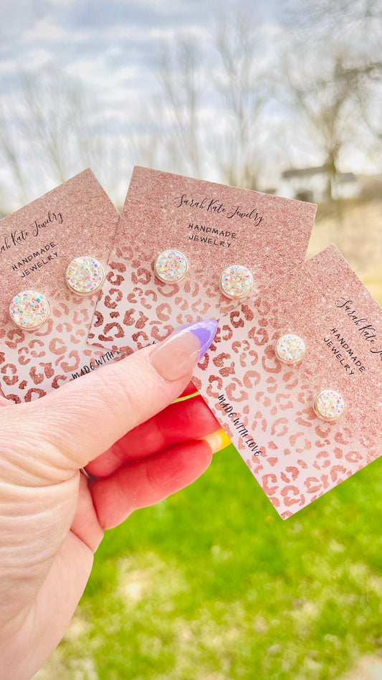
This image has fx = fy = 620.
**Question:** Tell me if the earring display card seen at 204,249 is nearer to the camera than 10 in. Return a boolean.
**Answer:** true

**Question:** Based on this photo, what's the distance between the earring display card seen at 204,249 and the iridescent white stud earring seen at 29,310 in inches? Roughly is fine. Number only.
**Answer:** 2

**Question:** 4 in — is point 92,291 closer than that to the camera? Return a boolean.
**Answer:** false

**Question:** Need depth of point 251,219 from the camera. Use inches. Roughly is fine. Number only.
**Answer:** 7

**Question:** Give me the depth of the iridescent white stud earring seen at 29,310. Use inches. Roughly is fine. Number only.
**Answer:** 7

